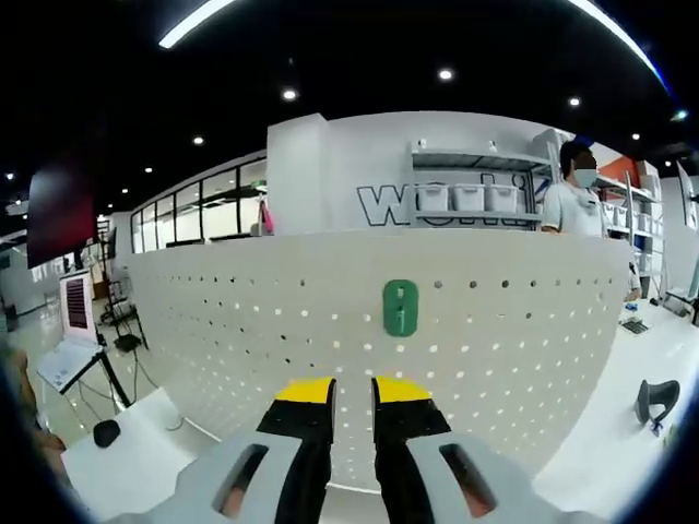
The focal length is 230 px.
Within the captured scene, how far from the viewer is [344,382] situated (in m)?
0.19

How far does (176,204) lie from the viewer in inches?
154.23

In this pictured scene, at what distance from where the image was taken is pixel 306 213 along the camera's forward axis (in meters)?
2.49

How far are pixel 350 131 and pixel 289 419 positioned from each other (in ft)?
9.60

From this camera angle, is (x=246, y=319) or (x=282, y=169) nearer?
(x=246, y=319)

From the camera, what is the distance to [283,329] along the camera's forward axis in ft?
0.64

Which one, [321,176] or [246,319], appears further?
[321,176]

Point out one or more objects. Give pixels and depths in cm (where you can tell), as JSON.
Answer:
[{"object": "pegboard", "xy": [273, 328], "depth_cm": 19.9}, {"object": "person", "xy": [573, 202]}]

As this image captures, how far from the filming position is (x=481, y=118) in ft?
6.62

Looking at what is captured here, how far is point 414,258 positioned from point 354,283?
0.05m

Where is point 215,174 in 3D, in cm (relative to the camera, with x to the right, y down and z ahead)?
(-257.4, -180.0, 350.6)

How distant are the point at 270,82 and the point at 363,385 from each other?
3076 millimetres

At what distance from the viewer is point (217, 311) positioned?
21.6 cm

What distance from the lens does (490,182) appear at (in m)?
2.13

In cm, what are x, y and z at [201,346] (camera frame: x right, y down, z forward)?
(-19.6, 9.9, 24.1)

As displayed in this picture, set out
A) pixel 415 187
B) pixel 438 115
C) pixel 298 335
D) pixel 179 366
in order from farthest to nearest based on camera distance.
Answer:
pixel 438 115
pixel 415 187
pixel 179 366
pixel 298 335

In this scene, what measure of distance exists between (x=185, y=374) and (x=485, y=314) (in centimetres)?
41.9

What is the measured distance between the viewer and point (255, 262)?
19.0 centimetres
